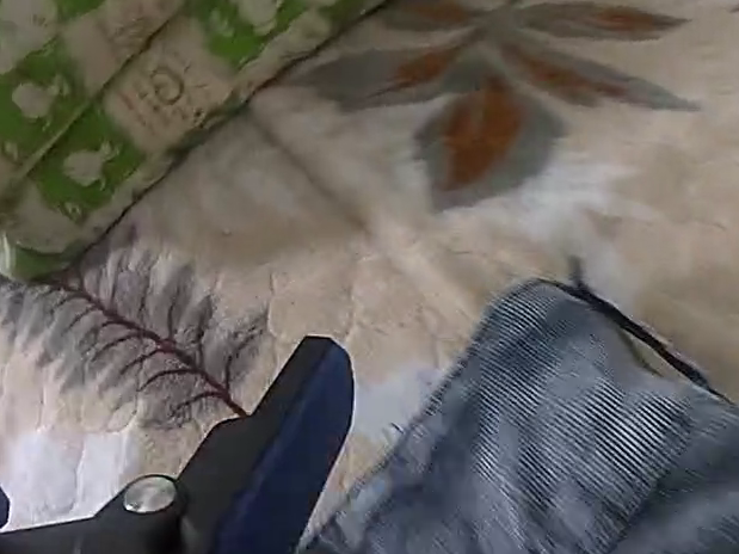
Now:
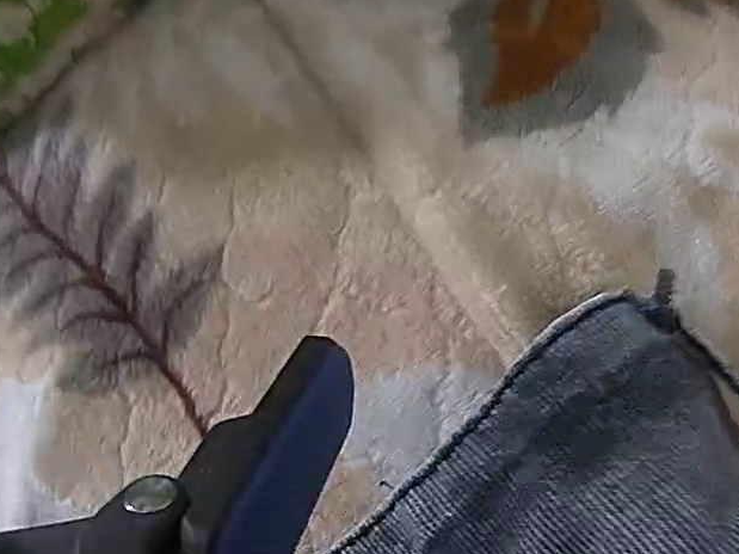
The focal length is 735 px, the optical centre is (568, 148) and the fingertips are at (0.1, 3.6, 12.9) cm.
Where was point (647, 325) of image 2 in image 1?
[565, 294]
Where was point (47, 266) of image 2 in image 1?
[126, 346]
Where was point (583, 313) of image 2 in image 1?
[519, 289]
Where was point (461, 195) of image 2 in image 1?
[434, 242]
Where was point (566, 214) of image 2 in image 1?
[508, 246]
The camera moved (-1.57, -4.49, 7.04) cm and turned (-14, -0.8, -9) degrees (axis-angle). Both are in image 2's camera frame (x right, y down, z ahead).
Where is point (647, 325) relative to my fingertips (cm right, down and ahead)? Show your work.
In image 1: (565, 294)
Lens distortion: small
Corrected for the turn = (565, 294) rotated by (14, 0.8, 9) degrees = (567, 112)
Disparity in y = 112 − 325 = -213 px
Pixels from centre = 112 − 148 = -36 px
Depth = (focal length × move down − pixels from centre × move ahead) / disparity = (735 × (-4.49) − (-36) × 7.04) / (-213) = (-3300.15 − (-253.44)) / (-213) = -3046.71 / (-213) = 14.3 cm
Right of the camera = (x − centre x) × depth / focal length = (647 − 568) × 14.3 / 735 = 1.5 cm
Down from the camera = (y − centre y) × depth / focal length = (325 − 148) × 14.3 / 735 = 3.4 cm
From the fingertips = (right, down, depth) − fingertips = (1.5, 3.4, 14.3) − (0.1, 3.6, 12.9) = (1.4, -0.2, 1.4) cm
Would closing now pinch that exact spot? maybe
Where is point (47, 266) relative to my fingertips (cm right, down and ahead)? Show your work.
In image 1: (126, 346)
Lens distortion: significant, but it mostly cancels in the depth
Corrected for the turn = (126, 346) rotated by (14, 0.8, 9) degrees = (139, 94)
Disparity in y = 94 − 266 = -172 px
Pixels from centre = 94 − 148 = -54 px
Depth = (focal length × move down − pixels from centre × move ahead) / disparity = (735 × (-4.49) − (-54) × 7.04) / (-172) = (-3300.15 − (-380.16)) / (-172) = -2919.99 / (-172) = 17.0 cm
Right of the camera ≈ -15.0 cm
Down from the camera ≈ 3.4 cm
From the fingertips = (right, down, depth) − fingertips = (-15.0, 3.4, 17.0) − (0.1, 3.6, 12.9) = (-15.1, -0.2, 4.1) cm
Would closing now pinch that exact spot? no
